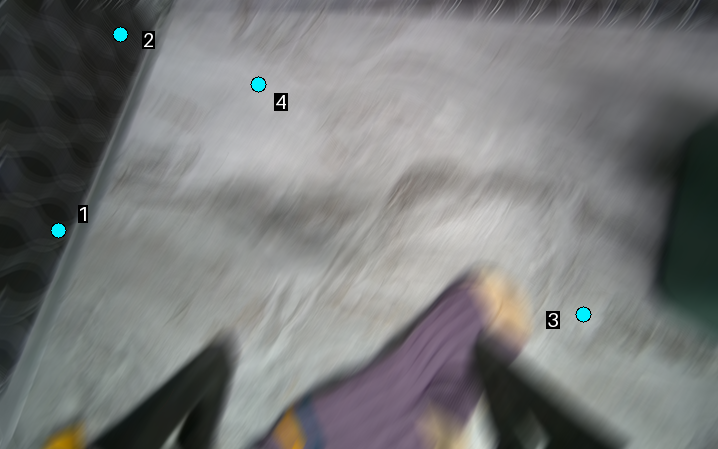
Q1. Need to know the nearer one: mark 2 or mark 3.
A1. mark 3

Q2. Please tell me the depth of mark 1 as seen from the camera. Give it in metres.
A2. 0.332 m

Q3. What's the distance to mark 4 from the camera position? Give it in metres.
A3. 0.398 m

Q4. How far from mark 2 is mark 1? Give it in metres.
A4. 0.315 m

